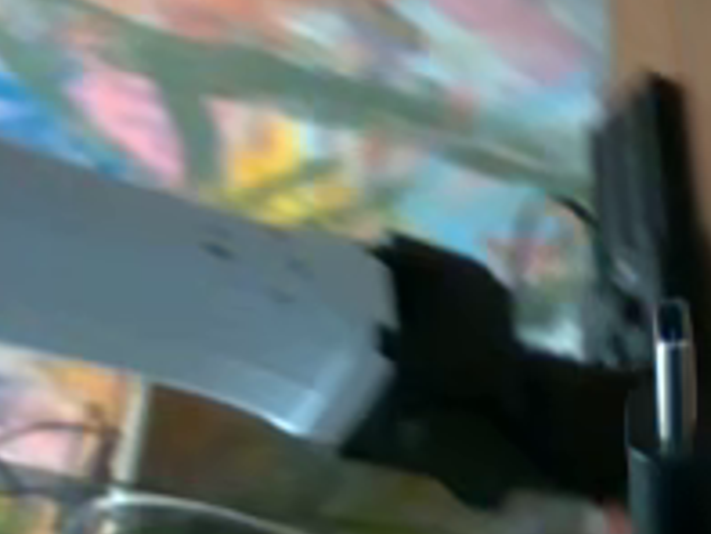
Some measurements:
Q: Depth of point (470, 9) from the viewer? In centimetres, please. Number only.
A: 109.9
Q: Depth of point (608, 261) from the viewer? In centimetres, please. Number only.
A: 57.5
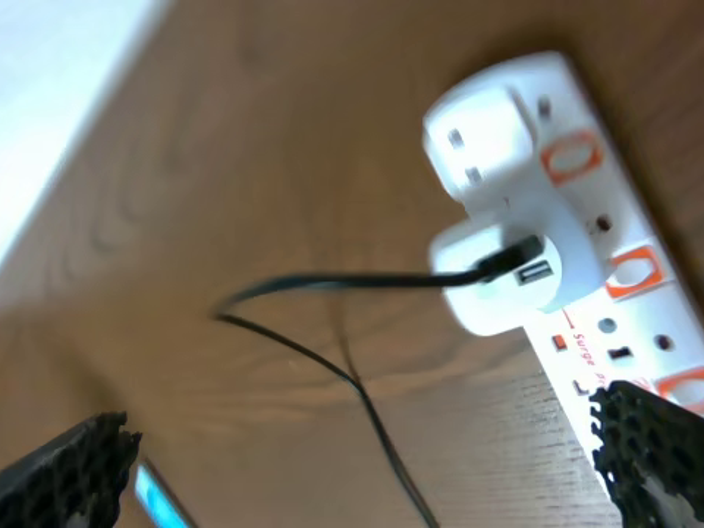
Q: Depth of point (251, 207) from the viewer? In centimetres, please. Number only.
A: 37.2
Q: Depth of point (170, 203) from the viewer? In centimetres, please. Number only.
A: 43.7
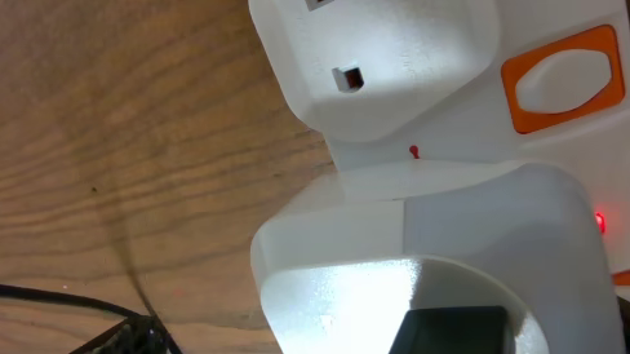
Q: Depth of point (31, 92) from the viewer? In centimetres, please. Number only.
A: 17.9
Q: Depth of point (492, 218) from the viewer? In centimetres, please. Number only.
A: 6.5
